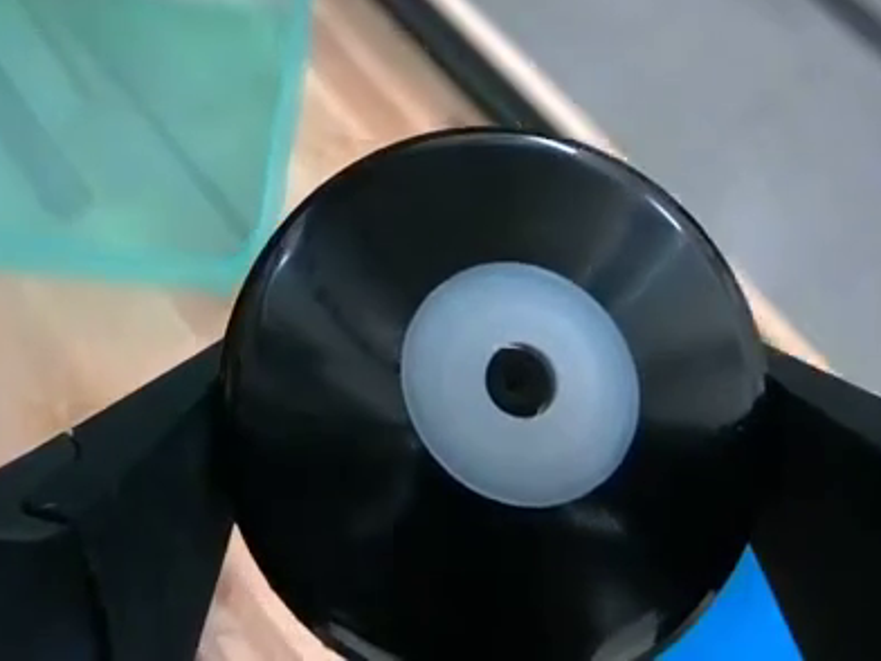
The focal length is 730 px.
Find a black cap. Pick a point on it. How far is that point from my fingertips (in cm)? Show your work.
Where the fingertips would meet: at (498, 377), depth ≈ 10.9 cm
Black cap: at (495, 381), depth ≈ 8.4 cm
Ahead = object depth - fingertip depth = 8.4 - 10.9 = -2.5 cm
Right of the fingertips ≈ -0.3 cm
Down from the fingertips ≈ -0.4 cm
Total distance = sqrt(ahead^2 + right^2 + down^2) = sqrt((-2.5)^2 + (-0.3)^2 + (-0.4)^2) = 2.5 cm
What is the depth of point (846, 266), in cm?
128.8
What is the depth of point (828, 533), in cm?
7.7
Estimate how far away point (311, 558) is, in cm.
8.4
